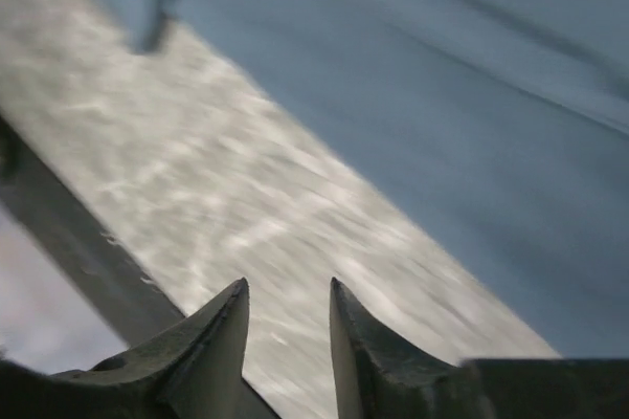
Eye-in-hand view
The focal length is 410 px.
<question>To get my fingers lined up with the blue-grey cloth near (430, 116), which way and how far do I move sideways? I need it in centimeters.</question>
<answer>Right by 6.7cm.</answer>
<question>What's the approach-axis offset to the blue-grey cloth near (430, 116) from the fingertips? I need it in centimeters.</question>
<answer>9.4cm.</answer>
